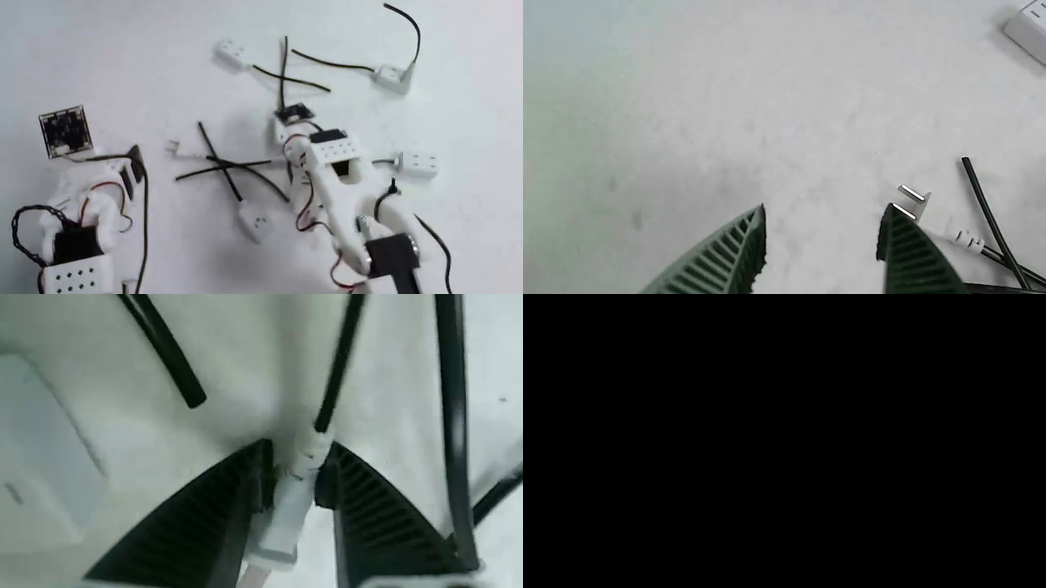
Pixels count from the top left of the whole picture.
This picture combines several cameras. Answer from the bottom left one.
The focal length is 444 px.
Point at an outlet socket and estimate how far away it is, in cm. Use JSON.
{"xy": [21, 461], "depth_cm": 10.1}
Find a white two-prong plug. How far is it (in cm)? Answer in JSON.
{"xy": [283, 522], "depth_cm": 12.2}
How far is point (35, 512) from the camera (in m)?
0.108
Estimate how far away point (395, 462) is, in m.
0.120
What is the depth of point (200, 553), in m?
0.089
